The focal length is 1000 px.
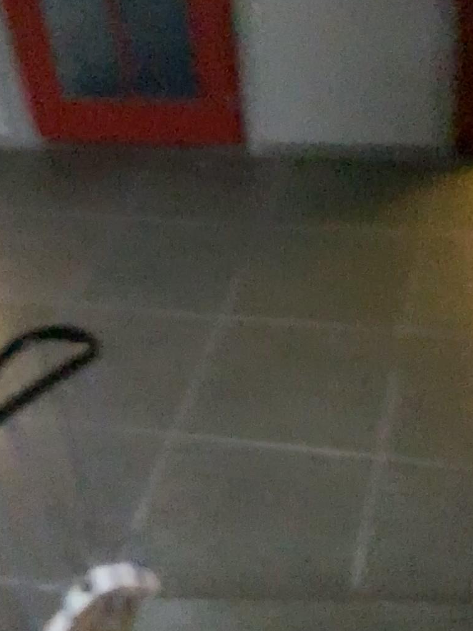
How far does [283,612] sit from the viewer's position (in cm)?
271

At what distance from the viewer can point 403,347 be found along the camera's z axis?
374 centimetres

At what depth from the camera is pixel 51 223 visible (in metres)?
4.76

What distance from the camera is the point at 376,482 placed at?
128 inches

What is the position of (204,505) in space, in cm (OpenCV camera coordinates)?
(-10, 62, 325)

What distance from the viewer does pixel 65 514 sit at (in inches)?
128

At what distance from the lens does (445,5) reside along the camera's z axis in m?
4.40

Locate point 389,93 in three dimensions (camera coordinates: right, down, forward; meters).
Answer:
(0.72, -1.05, 4.69)

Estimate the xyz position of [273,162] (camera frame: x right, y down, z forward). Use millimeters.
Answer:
(187, -755, 4932)

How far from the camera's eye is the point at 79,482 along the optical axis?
3.37 m

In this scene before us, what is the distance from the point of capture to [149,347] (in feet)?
12.9

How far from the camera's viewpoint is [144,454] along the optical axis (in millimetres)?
3456
